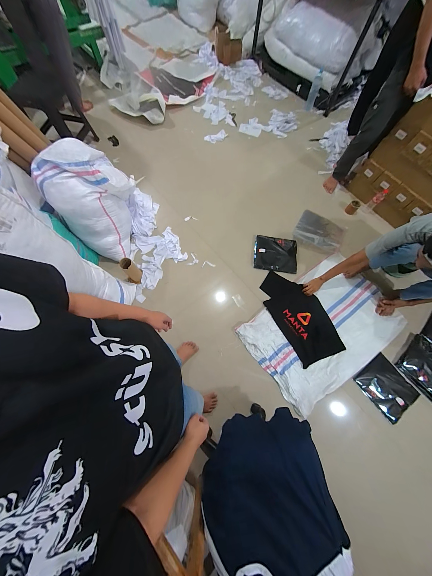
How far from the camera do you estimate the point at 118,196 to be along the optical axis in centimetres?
134.3

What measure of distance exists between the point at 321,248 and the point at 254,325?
86.3 centimetres

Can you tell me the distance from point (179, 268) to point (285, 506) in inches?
53.28

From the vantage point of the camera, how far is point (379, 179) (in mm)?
1578

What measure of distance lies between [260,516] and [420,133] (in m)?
2.18

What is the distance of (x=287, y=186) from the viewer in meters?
1.78

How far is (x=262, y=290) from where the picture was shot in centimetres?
149.8

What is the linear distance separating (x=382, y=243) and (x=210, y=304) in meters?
1.14

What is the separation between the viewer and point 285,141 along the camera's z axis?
2026 mm

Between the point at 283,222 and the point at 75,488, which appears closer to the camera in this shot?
the point at 75,488

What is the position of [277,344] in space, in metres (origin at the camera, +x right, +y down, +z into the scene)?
(0.409, 0.376, 1.351)

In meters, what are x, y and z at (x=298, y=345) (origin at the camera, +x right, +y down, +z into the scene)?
(0.558, 0.389, 1.363)

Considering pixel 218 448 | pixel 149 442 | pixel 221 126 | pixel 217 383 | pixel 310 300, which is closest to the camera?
pixel 149 442

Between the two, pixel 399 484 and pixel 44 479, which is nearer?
pixel 44 479

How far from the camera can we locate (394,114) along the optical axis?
123.5 cm

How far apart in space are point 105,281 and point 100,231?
1.328 ft

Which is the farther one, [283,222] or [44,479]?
[283,222]

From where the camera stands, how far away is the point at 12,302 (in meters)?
0.22

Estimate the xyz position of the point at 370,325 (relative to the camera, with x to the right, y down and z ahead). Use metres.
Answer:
(1.105, 0.266, 1.436)

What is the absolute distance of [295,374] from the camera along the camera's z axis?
1294 millimetres

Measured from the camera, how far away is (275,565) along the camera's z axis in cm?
68.4

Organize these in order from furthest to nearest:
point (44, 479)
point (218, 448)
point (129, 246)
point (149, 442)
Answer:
point (129, 246) > point (218, 448) > point (149, 442) > point (44, 479)

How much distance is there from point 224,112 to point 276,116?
21.53 inches
